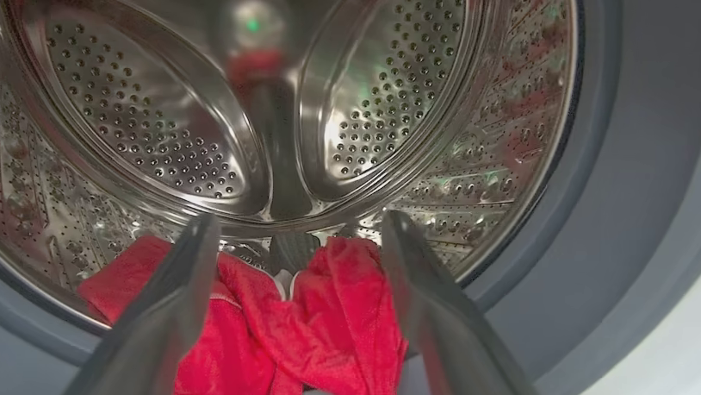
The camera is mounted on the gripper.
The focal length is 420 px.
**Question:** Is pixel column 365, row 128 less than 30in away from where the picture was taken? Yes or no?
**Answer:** yes

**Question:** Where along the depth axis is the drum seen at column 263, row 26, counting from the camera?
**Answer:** 15.5in

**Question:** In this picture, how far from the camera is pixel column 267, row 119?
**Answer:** 17.3in

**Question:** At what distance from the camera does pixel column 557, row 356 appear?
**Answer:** 7.5in

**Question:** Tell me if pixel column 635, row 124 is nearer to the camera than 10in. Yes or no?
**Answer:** yes

